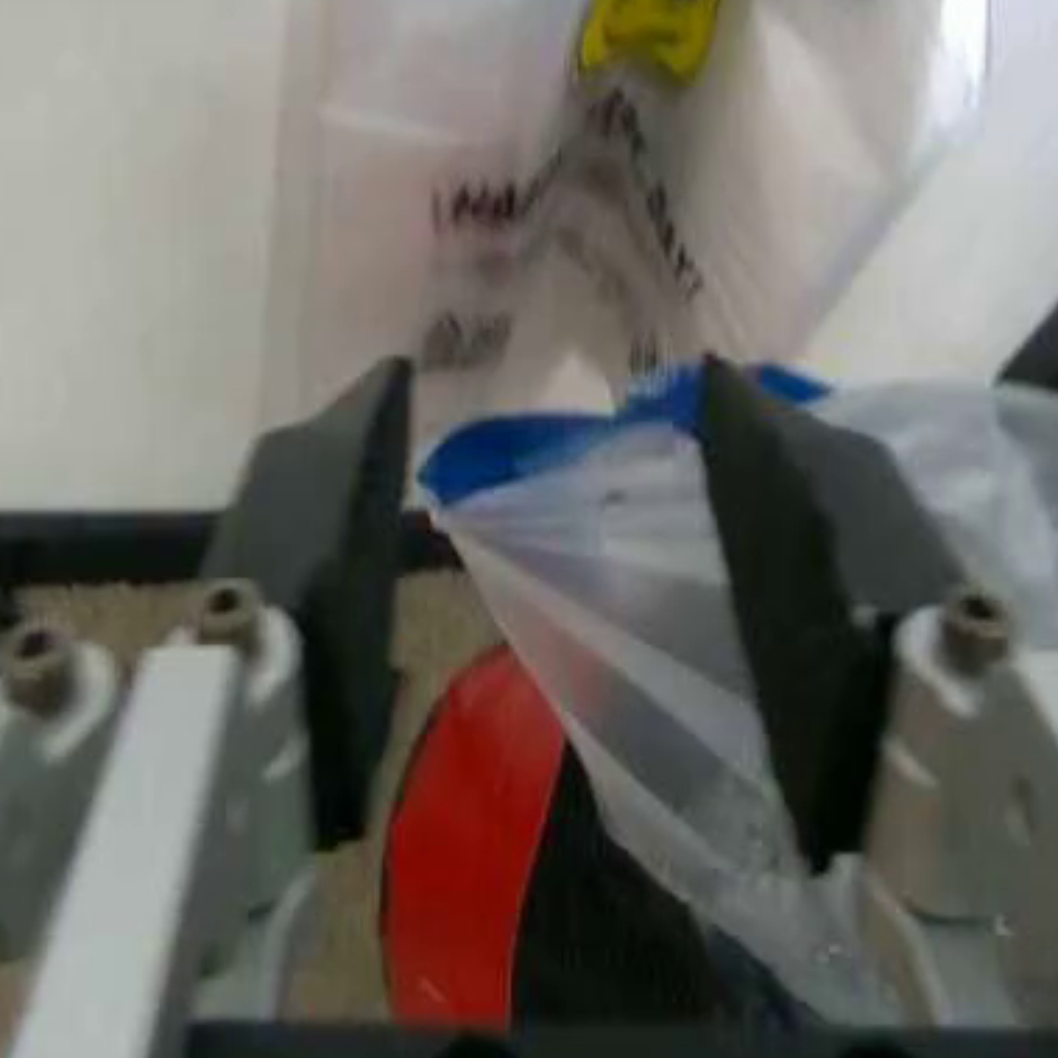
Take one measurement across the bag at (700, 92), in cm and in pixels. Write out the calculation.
Real span ≈ 23.8 cm
Opposite edges: (321, 87), (974, 97)
Span in the image = sqrt((974 - 321)^2 + (97 - 87)^2) = 653 px
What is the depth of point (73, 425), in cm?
48.1
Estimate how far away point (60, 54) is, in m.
0.361
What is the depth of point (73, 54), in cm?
36.3
